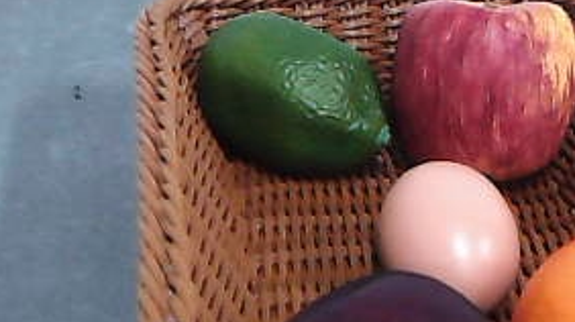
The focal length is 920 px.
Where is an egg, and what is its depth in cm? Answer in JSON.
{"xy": [449, 231], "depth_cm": 28.1}
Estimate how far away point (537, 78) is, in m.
0.333
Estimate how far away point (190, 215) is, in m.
0.269
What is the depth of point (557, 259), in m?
0.246
